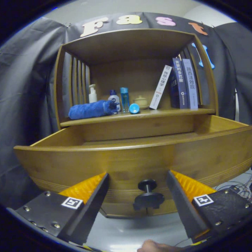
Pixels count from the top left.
Question: From where this photo was taken, how far away is the wooden drawer seen at x=138, y=157?
Answer: 140 millimeters.

Question: between point x=167, y=88 and point x=59, y=125 which is further from camera
Answer: Point x=167, y=88.

Question: How far are point x=64, y=128 and the wooden drawer seen at x=138, y=157 from each other?
Answer: 325 millimeters.

Question: Tell me how far into the scene the countertop seen at x=135, y=115 sits, measured from the camera.
Answer: 331 millimeters.

